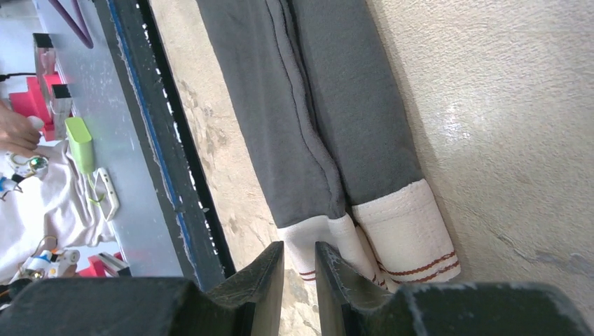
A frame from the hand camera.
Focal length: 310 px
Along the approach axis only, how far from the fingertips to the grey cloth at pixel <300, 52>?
51 millimeters
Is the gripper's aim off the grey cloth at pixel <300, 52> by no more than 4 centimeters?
no
